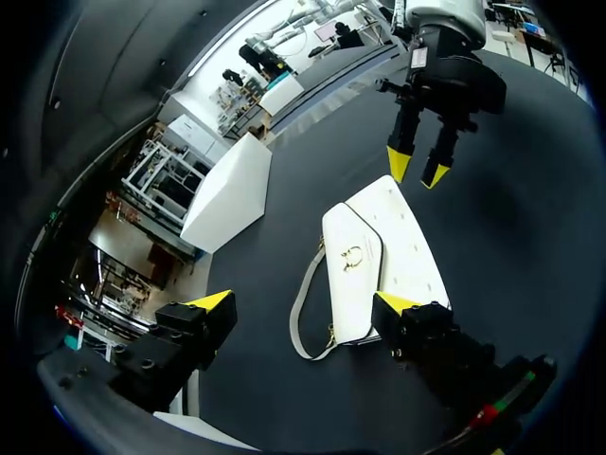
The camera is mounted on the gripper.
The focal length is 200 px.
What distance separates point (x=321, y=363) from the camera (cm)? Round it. approx. 24cm
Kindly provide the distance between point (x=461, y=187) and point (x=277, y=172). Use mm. approx. 561mm
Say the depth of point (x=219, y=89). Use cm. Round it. approx. 404cm
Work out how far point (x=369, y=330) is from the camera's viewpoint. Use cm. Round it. approx. 18cm
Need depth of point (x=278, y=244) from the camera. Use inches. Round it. approx. 18in
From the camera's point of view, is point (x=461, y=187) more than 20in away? no
